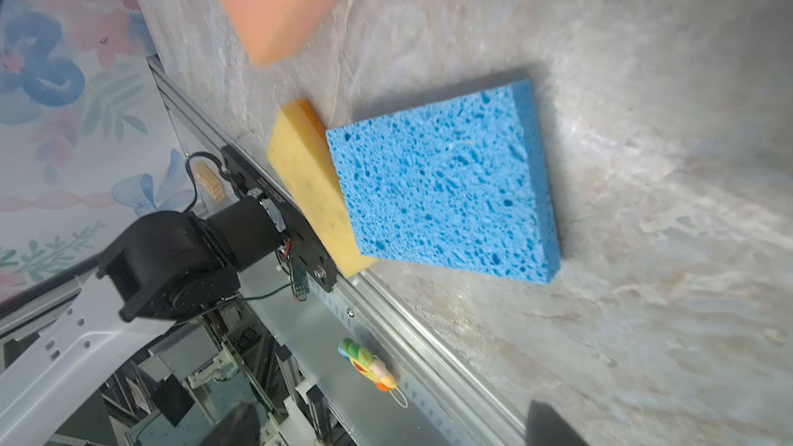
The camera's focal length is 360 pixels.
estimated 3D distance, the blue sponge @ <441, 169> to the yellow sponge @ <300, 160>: 12cm
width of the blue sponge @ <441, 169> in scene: 7cm
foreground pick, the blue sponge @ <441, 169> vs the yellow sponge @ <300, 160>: The blue sponge
